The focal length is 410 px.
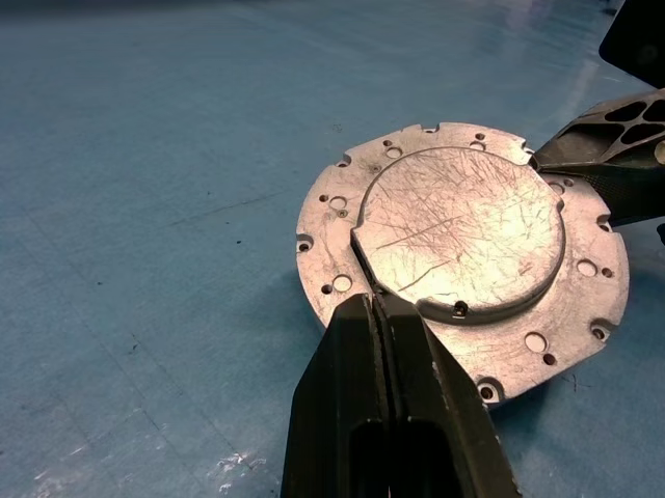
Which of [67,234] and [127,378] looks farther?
[67,234]

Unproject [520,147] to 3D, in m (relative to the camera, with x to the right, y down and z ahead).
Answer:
(0.064, -0.038, 0.140)

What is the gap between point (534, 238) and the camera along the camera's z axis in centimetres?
11.7

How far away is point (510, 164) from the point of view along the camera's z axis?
133 mm

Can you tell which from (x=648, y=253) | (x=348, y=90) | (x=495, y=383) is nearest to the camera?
(x=495, y=383)

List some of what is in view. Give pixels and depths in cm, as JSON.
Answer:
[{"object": "lid", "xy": [461, 233], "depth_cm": 11.8}]

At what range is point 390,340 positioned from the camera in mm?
79

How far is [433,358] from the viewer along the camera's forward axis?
72mm

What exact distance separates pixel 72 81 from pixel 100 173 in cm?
12.2

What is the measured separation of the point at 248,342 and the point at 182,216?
0.07 m

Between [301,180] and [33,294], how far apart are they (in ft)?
0.41

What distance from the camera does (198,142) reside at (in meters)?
0.23

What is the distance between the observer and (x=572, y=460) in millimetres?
118

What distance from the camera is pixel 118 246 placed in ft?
0.53

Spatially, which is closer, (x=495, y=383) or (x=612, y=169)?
(x=495, y=383)

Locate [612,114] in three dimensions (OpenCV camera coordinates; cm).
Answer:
(10.2, -5.3, 14.9)

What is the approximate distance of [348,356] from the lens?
0.07m

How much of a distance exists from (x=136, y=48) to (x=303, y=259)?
30.2 cm
